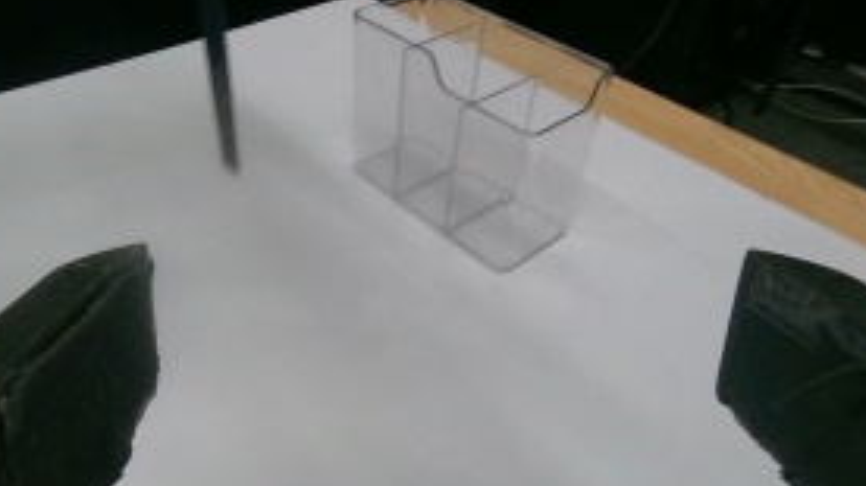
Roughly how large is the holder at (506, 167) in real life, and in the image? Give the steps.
True span ≈ 13.3 cm
Edge pixels: (357, 81), (581, 179)
Span in pixels = √((581 − 357)² + (179 − 81)²) = 244 px
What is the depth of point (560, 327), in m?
0.33
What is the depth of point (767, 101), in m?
1.52
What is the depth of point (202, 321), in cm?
33.1
